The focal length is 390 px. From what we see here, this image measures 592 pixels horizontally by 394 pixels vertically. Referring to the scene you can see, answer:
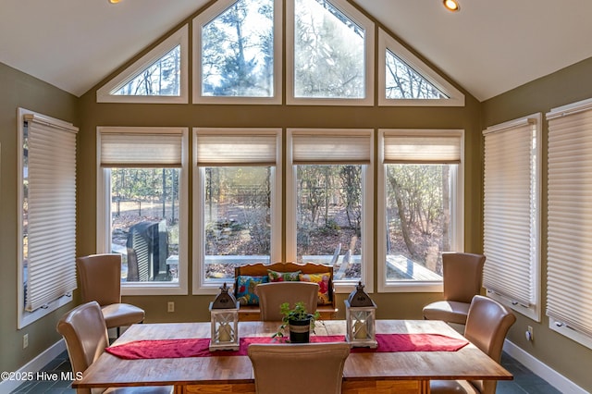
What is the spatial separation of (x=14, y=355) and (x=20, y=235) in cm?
101

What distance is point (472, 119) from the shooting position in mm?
4672

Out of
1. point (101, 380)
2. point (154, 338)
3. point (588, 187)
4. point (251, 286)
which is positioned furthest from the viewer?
point (251, 286)

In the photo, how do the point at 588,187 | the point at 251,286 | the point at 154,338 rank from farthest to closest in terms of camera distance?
the point at 251,286 → the point at 588,187 → the point at 154,338

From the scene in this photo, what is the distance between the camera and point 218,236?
4.64 metres

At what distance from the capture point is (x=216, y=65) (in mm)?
4559

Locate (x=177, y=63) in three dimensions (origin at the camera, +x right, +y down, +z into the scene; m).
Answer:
(-1.37, -1.54, 4.54)

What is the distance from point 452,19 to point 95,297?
4447mm

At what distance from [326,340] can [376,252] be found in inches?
95.4

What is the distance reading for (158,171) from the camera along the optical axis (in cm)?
457

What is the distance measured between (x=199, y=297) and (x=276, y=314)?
6.36ft

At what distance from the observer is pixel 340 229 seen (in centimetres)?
470

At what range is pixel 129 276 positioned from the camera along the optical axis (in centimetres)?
457

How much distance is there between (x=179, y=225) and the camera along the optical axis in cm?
453

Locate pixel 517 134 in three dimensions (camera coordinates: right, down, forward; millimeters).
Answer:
(2209, -623, 3912)

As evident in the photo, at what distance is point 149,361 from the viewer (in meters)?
2.06

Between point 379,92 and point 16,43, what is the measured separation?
353 centimetres

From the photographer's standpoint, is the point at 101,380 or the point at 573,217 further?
the point at 573,217

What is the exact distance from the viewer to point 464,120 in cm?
467

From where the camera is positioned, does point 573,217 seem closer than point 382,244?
Yes

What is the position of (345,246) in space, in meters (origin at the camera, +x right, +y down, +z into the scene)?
(0.59, 0.59, 4.70)

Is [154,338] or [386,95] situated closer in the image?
[154,338]

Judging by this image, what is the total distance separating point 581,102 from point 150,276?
4524mm
